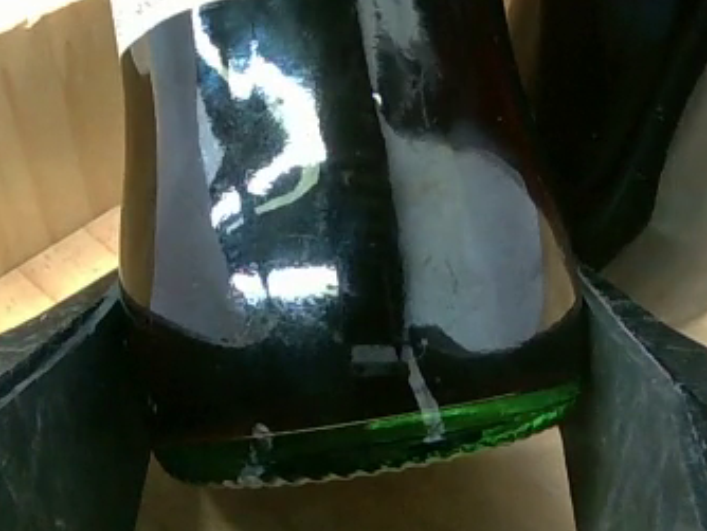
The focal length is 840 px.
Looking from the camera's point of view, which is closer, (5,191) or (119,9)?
(119,9)

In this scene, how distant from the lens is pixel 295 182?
0.319 ft

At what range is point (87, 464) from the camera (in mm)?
116

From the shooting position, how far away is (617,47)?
12.2cm

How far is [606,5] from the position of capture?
11.9cm

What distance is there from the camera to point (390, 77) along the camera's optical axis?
0.321 feet

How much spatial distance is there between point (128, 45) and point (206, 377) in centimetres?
4.5

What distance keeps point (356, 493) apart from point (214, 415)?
0.047 metres

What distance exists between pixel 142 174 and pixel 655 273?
93mm

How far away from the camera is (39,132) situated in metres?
0.151

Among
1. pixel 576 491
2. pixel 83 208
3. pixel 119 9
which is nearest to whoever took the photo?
pixel 119 9

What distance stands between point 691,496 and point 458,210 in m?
0.040

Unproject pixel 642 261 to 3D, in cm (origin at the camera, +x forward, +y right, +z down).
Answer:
(14.9, 5.2, -0.1)

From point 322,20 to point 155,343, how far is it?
4.5cm

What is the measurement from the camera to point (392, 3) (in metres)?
0.098

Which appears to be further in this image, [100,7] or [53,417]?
[100,7]

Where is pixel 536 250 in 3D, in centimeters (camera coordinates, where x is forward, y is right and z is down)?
(10.7, 2.4, -0.2)

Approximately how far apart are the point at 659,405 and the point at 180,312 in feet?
0.184

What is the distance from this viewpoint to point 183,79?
101 mm

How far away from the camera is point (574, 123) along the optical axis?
0.137 metres

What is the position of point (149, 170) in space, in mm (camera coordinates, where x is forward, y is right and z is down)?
(107, -26, -12)

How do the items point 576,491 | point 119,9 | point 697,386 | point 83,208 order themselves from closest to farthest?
1. point 697,386
2. point 119,9
3. point 576,491
4. point 83,208

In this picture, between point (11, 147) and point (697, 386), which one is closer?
point (697, 386)
